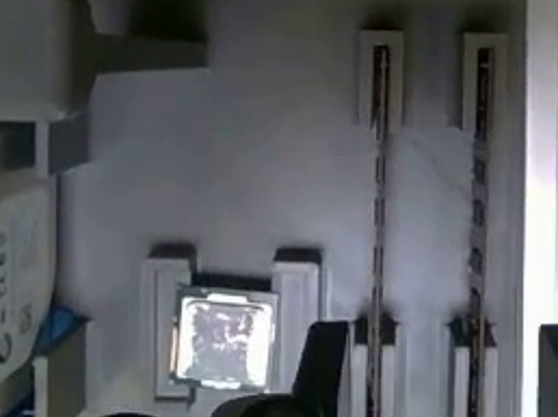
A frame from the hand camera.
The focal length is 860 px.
(1) Exceeds 5.3 centimetres in width: the processor chip at 223,344? (Y/N)
Solution: N
